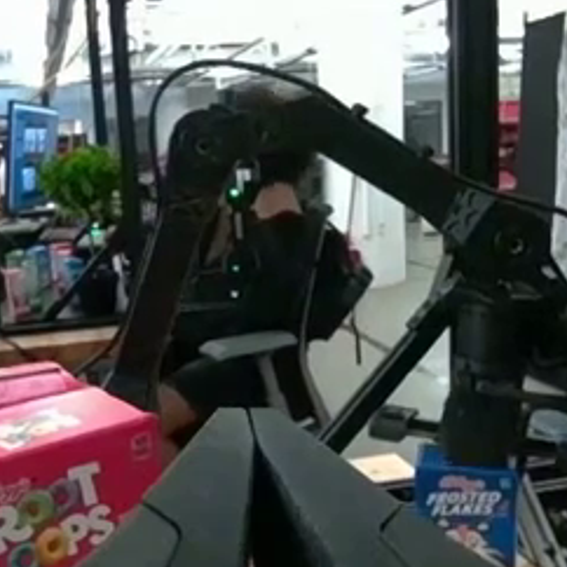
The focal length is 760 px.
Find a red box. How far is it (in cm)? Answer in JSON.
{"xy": [22, 481], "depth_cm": 21.1}
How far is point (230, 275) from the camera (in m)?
1.90
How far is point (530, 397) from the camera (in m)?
0.59
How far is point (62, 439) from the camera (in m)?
0.22
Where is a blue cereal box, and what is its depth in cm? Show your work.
Position in the image: (465, 495)
Endpoints: (415, 488), (516, 520)
Size in the image = sqrt((516 - 415)^2 + (520 - 488)^2) = 106 px
Physical size: about 8.0 cm
Depth = focal length * physical size / size in the image = 760 * 8.0 / 106 = 57.4 cm
